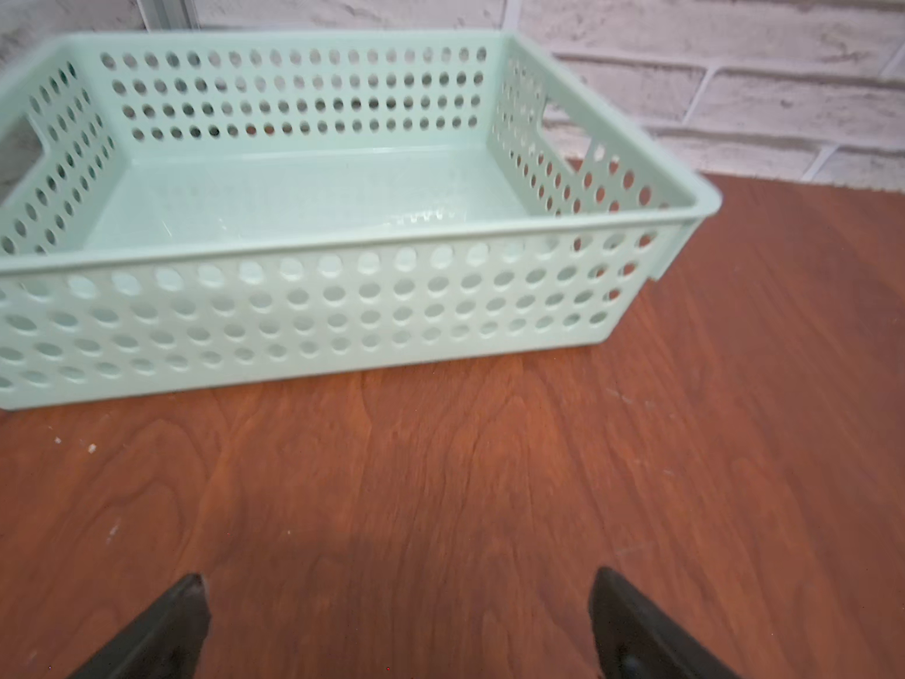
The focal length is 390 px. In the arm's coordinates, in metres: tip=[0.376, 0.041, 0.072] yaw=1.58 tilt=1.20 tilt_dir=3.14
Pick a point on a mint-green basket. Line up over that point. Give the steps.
Mint-green basket: pixel (284, 205)
Spot straight below the gripper: (400, 627)
Gap right in the image ≈ -0.089 m
Gap up in the image ≈ 0.250 m
Image right, in the arm's axes = (cos(yaw), sin(yaw)) = (cos(1.58), sin(1.58)) = (-0.009, 1.000)
Image up, in the arm's axes = (-sin(yaw), cos(yaw)) = (-1.000, -0.009)
Move = gap right × image right + gap up × image up = -0.089 × (-0.009, 1.000) + 0.250 × (-1.000, -0.009) = (-0.249, -0.091) m
Target = tip + move = (0.376, 0.041) + (-0.249, -0.091) = (0.127, -0.050) m
Distance to move = √((-0.249)² + (-0.091)²) = 0.265 m
Lined up already (within 0.02 m)? 0.265 ≥ 0.02, so no
